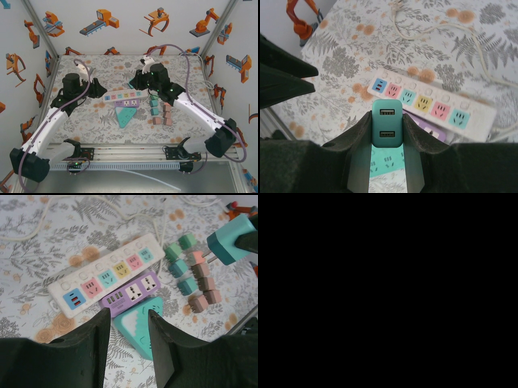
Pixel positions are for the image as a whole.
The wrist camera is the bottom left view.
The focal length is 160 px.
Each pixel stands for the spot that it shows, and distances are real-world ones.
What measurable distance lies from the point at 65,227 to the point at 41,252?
8.6 centimetres

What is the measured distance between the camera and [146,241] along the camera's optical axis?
1.371 ft

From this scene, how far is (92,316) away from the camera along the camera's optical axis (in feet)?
1.152

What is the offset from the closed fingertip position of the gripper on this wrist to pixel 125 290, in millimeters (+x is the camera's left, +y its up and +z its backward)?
(5, 22, -214)

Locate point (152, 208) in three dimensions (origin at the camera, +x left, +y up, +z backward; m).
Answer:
(-0.081, 0.263, -0.496)

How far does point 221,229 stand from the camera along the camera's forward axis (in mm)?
179

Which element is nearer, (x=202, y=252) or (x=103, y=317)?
(x=103, y=317)

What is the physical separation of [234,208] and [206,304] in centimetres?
50.7

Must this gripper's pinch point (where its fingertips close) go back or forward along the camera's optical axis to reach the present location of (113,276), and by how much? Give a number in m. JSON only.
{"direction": "forward", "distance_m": 0.209}

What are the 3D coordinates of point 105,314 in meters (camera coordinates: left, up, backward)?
(0.017, -0.018, -0.123)

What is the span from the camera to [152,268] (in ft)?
1.456

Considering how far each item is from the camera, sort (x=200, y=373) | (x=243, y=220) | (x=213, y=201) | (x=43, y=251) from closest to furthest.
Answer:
(x=200, y=373) → (x=243, y=220) → (x=43, y=251) → (x=213, y=201)

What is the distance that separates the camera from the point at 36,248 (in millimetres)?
335

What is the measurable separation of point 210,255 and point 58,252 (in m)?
0.503

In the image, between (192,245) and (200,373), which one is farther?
(192,245)

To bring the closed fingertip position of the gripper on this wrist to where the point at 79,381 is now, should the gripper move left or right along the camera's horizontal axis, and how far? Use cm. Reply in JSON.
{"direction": "left", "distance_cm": 2.2}

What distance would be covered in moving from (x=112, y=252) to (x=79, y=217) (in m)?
0.126

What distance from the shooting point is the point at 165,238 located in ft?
1.604

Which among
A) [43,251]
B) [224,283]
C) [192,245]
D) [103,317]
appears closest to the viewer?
[103,317]

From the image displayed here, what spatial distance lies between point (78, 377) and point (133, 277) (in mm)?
354

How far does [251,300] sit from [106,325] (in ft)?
2.253

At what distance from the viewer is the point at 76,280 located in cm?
32.4

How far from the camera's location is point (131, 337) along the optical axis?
1.100ft

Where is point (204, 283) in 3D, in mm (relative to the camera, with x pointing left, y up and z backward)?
(-236, 25, -480)

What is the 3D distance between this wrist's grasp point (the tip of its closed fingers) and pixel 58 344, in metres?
0.089

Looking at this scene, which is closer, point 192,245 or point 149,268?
point 149,268

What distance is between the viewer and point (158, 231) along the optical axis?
484 millimetres
